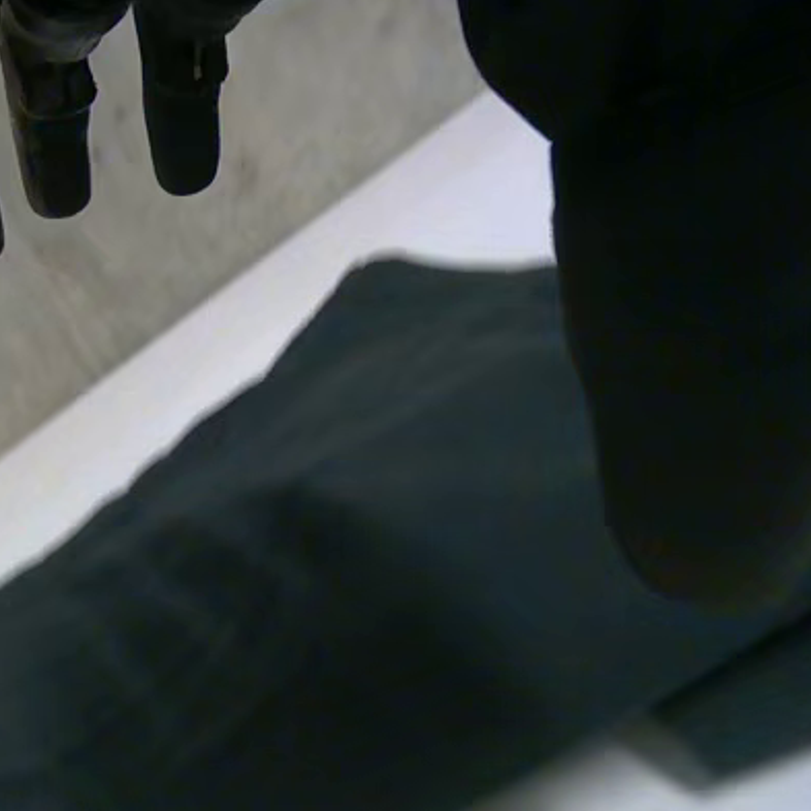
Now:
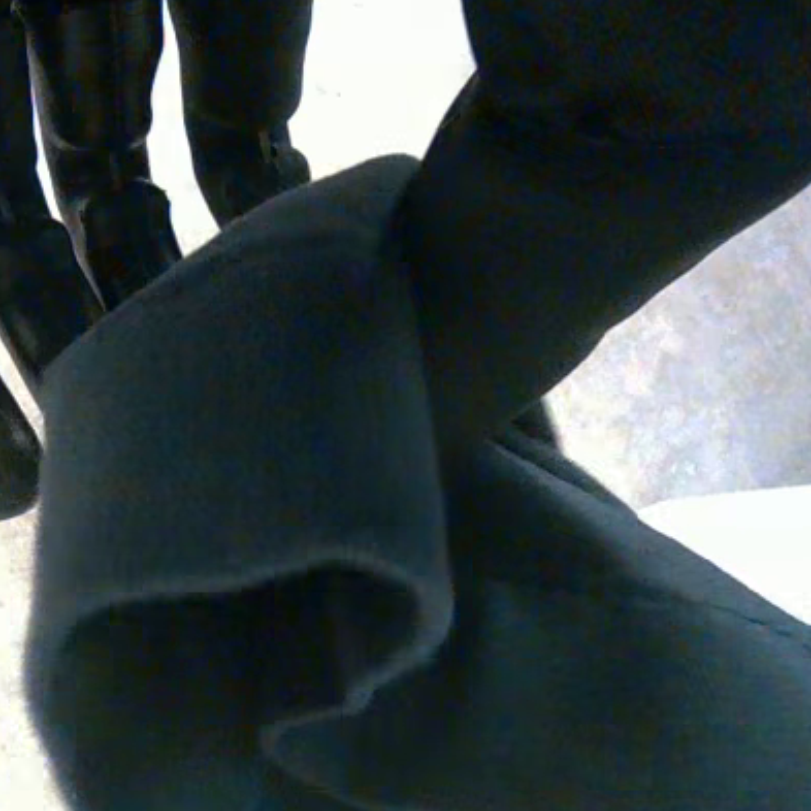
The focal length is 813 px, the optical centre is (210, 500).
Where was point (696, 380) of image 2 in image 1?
out of view
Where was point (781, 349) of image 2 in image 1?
out of view
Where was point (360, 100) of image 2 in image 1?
out of view
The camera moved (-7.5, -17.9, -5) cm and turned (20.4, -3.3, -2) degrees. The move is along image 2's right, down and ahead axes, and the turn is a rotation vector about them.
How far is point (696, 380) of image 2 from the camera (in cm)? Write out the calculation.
In image 1: out of view, so can't triangulate
Depth ≈ 105.9 cm
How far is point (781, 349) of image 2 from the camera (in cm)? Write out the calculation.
In image 1: out of view, so can't triangulate
Depth ≈ 113.5 cm
